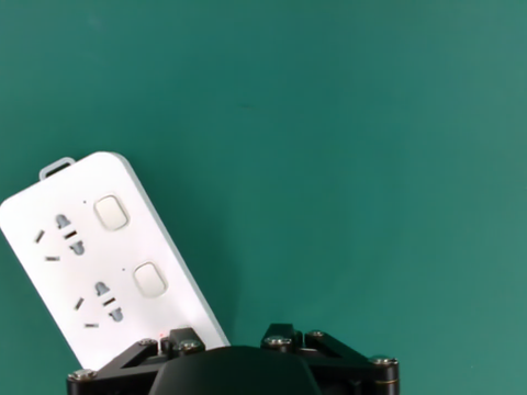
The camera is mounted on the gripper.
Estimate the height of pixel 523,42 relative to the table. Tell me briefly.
Pixel 523,42 is 0.0 inches above the table.
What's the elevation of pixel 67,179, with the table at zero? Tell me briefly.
Measured up from the table, pixel 67,179 is at 1.1 inches.
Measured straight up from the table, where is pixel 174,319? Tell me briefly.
Relative to the table, the height of pixel 174,319 is 1.0 inches.
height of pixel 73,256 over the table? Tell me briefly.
Measured up from the table, pixel 73,256 is at 1.1 inches.
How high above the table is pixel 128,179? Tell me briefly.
Pixel 128,179 is 1.1 inches above the table.
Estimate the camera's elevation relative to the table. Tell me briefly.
The camera is 11.8 inches above the table.
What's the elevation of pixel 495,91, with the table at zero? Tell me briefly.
Measured up from the table, pixel 495,91 is at 0.0 inches.
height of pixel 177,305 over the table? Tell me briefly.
Pixel 177,305 is 1.0 inches above the table.
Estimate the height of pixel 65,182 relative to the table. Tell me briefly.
Measured up from the table, pixel 65,182 is at 1.1 inches.
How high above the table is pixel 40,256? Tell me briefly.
Measured up from the table, pixel 40,256 is at 1.1 inches.
